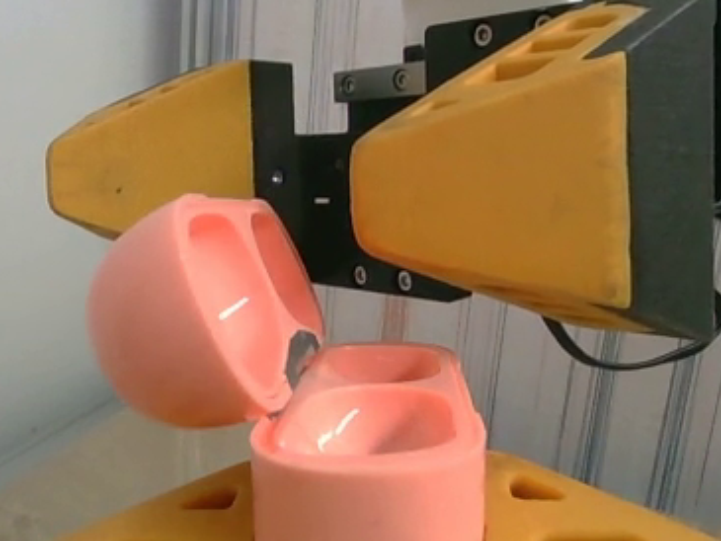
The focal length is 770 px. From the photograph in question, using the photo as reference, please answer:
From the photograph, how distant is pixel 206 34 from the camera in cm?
84.0

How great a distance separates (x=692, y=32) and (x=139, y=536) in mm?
99

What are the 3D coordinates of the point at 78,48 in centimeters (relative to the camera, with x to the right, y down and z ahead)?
(-28.6, -22.5, 76.3)

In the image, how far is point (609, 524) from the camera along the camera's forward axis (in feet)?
0.232

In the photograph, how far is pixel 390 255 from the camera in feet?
0.337

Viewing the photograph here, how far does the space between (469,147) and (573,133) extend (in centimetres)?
1.3

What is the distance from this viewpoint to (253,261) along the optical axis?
8.7 centimetres

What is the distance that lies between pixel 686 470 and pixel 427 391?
785 millimetres

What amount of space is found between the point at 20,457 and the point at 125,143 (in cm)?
65.3

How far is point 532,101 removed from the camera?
0.318 feet

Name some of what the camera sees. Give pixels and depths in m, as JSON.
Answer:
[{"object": "case", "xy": [370, 534], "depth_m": 0.061}]

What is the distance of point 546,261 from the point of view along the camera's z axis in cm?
10.1

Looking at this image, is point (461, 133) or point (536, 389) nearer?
point (461, 133)

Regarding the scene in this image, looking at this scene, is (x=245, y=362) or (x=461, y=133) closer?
(x=245, y=362)

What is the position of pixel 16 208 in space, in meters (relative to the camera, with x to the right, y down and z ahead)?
(-0.335, -0.061, 0.744)

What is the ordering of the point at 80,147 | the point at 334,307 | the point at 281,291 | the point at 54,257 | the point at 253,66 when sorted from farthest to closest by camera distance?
the point at 334,307
the point at 54,257
the point at 253,66
the point at 80,147
the point at 281,291

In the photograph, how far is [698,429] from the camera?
75.5 centimetres

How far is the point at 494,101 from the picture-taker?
9.7cm
